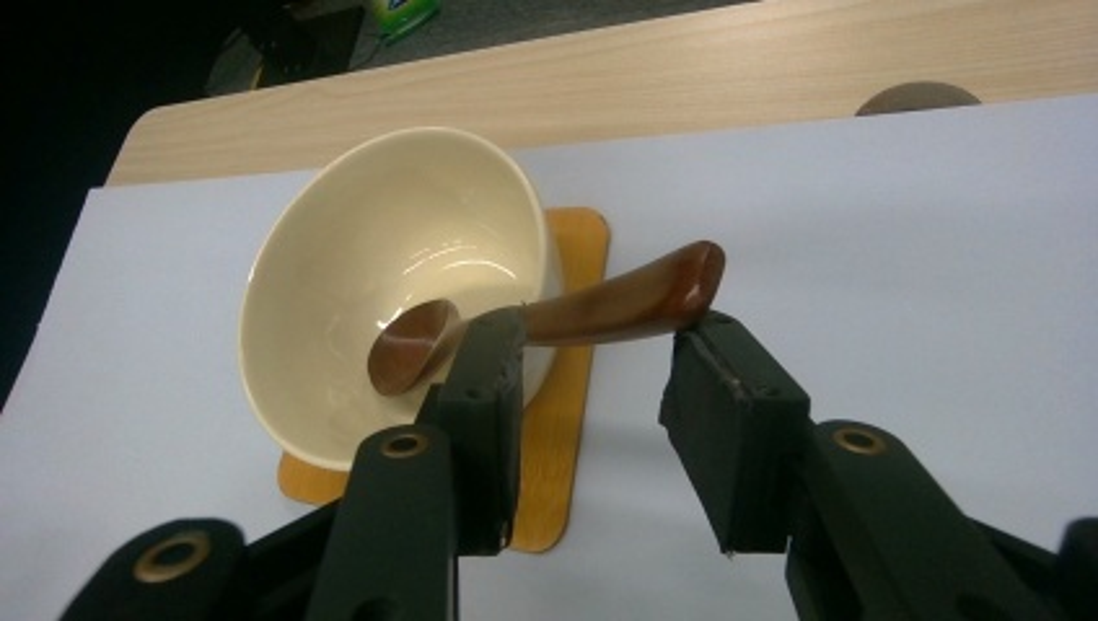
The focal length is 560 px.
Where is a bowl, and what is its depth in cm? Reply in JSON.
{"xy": [413, 226], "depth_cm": 23.1}
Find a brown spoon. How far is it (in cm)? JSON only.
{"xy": [653, 301], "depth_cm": 9.2}
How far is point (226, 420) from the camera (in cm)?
28.5
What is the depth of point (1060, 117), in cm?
19.1
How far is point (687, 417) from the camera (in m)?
0.09
